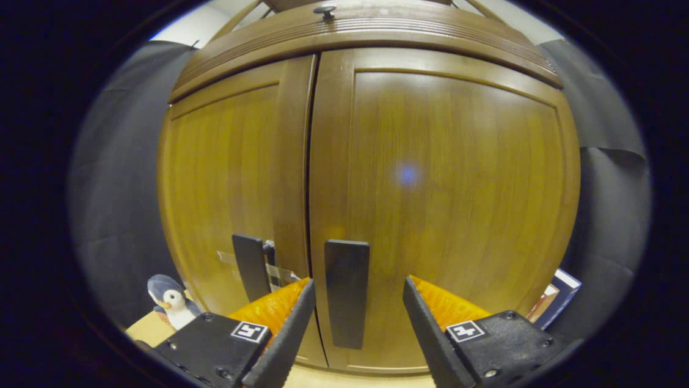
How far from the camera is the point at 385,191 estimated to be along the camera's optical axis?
0.14 metres

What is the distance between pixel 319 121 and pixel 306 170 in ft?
0.15

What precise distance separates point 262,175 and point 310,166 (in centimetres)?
5.0

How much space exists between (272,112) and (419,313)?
0.21 m

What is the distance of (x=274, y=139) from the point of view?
0.528ft

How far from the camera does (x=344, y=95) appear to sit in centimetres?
14.1

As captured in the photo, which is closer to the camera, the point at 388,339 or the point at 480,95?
the point at 480,95

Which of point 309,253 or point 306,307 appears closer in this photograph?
point 306,307

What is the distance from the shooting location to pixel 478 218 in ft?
0.42

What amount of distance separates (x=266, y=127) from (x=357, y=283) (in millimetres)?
176

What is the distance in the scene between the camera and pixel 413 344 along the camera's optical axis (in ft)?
0.51

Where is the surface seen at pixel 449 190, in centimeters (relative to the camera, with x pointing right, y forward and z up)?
(8.0, 13.3, 0.4)

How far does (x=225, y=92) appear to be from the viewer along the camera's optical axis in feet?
0.55

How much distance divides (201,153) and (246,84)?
0.343 ft

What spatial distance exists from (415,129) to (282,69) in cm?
14.6

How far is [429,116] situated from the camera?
12.9 centimetres

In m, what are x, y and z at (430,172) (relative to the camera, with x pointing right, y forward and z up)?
(0.064, 0.135, 0.019)

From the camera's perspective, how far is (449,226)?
13.6 cm

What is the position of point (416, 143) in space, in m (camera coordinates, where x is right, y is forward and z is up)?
(0.053, 0.134, 0.043)

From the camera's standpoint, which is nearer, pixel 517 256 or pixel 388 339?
pixel 517 256

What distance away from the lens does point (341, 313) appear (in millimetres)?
155
